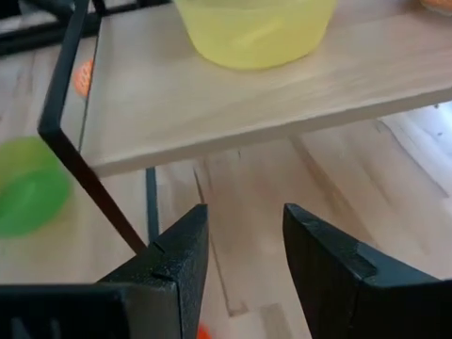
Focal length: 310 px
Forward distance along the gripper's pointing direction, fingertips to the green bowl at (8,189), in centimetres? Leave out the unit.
24.0
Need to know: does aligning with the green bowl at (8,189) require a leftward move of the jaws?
Yes.
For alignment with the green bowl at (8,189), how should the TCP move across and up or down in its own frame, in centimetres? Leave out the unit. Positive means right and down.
-27.1, 9.5
